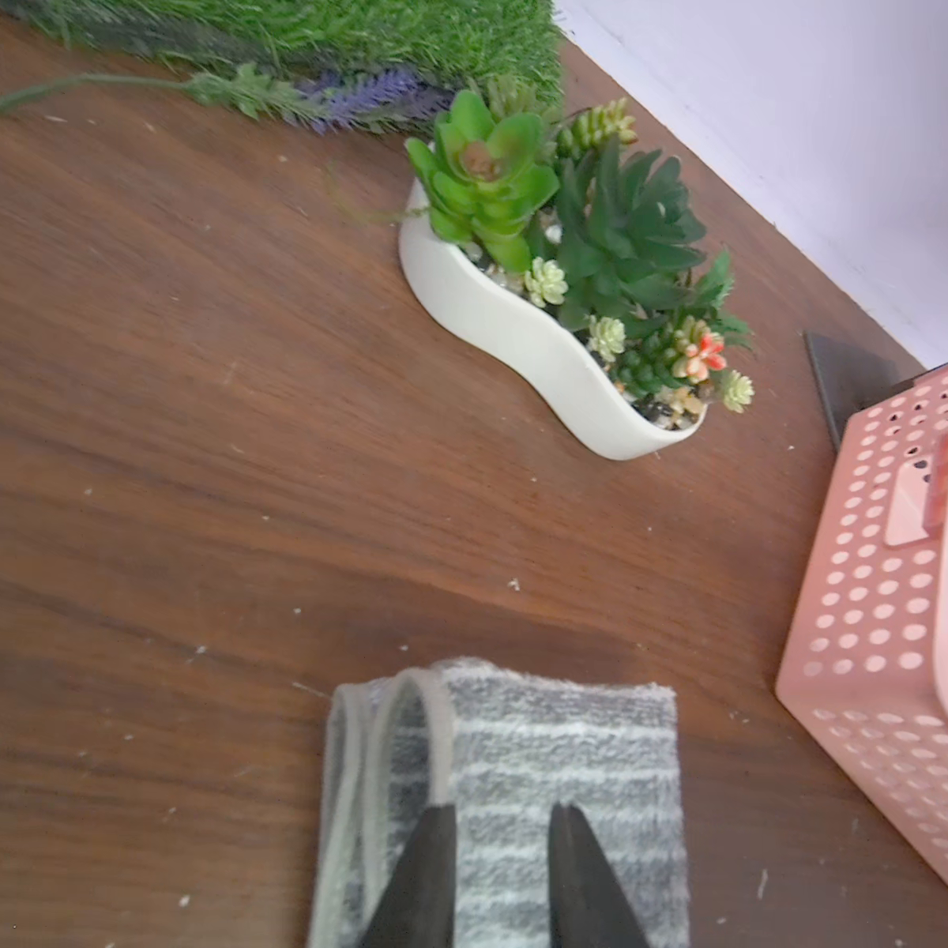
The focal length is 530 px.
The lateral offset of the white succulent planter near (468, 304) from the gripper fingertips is 1.2 centimetres left.
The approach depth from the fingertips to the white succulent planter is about 17.0 centimetres.
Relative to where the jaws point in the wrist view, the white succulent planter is 6.1 centimetres up.
